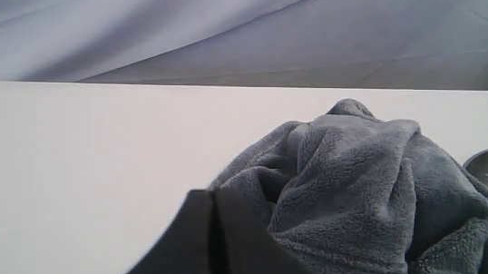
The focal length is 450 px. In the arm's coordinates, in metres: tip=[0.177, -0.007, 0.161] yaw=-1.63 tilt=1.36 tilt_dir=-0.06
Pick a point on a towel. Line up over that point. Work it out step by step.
Towel: at (356, 196)
Going straight down, the gripper lands: below the picture
Error right in the picture ≈ 0.101 m
Error up in the picture ≈ 0.143 m
Picture right, in the arm's axes = (cos(yaw), sin(yaw)) = (cos(-1.63), sin(-1.63)) = (-0.059, -0.998)
Picture up, in the arm's axes = (-sin(yaw), cos(yaw)) = (0.998, -0.059)
Move = error right * picture right + error up * picture up = 0.101 * (-0.059, -0.998) + 0.143 * (0.998, -0.059) = (0.137, -0.109) m
Goal = tip + move = (0.177, -0.007) + (0.137, -0.109) = (0.314, -0.116) m
Length of the move = sqrt(0.137^2 + (-0.109)^2) = 0.175 m
Lined up before the move (within 0.02 m)? 0.175 >= 0.02, so no
